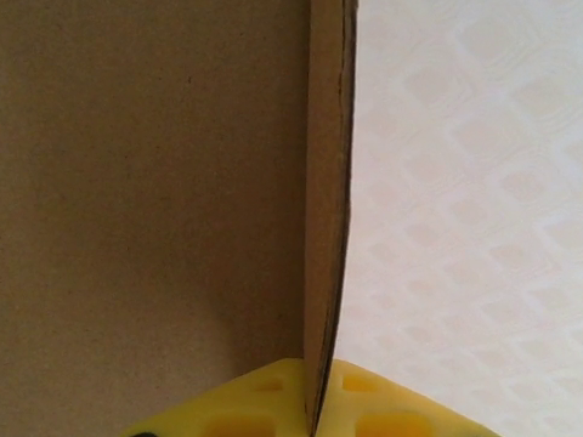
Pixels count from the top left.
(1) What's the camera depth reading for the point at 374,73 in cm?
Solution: 33.4 cm
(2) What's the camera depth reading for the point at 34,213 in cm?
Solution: 11.7 cm
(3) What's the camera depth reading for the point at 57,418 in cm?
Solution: 12.5 cm
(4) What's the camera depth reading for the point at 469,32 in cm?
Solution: 28.6 cm
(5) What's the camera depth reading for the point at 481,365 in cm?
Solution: 44.4 cm
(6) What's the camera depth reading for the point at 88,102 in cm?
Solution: 11.1 cm
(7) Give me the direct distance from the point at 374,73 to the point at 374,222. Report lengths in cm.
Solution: 13.2 cm
